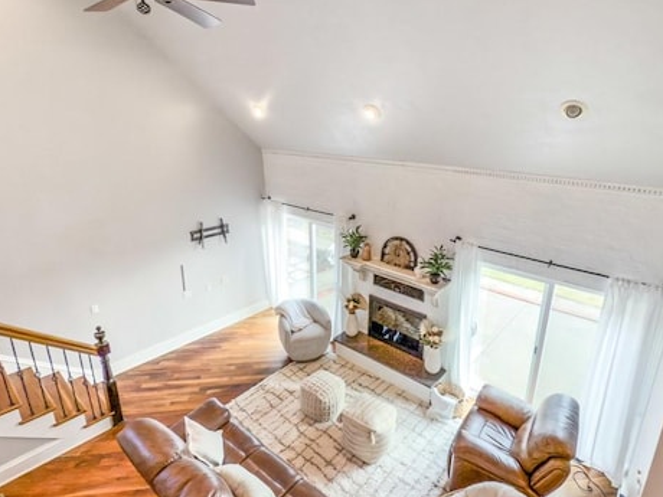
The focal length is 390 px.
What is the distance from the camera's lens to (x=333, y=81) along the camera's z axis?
366 cm

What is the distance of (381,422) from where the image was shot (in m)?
3.98

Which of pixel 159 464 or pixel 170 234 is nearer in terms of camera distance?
pixel 159 464

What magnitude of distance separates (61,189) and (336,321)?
13.0 feet

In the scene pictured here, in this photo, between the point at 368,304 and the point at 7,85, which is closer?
the point at 7,85

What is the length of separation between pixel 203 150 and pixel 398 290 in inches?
136

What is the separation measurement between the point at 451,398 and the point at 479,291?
1324 millimetres

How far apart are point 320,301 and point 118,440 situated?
4.13 m

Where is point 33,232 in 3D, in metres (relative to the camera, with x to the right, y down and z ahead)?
(-3.27, -0.19, 4.58)

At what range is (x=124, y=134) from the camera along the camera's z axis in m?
4.95

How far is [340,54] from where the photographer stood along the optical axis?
10.6 feet

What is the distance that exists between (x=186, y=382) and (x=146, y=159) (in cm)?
300

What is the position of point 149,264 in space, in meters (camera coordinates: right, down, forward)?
(-2.49, 0.21, 5.60)

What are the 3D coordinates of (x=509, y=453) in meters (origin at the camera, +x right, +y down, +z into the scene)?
(1.59, 1.81, 3.38)

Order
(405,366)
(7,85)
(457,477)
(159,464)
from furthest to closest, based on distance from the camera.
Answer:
1. (405,366)
2. (7,85)
3. (457,477)
4. (159,464)

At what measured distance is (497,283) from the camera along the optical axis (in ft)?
15.5

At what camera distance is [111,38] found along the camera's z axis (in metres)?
4.54

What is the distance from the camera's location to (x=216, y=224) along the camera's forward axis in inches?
245

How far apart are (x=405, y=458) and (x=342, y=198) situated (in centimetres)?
338

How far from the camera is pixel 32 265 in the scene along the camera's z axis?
15.3 feet

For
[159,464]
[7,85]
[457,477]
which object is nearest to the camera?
[159,464]

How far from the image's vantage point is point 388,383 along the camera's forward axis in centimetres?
528

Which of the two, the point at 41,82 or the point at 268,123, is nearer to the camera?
the point at 41,82
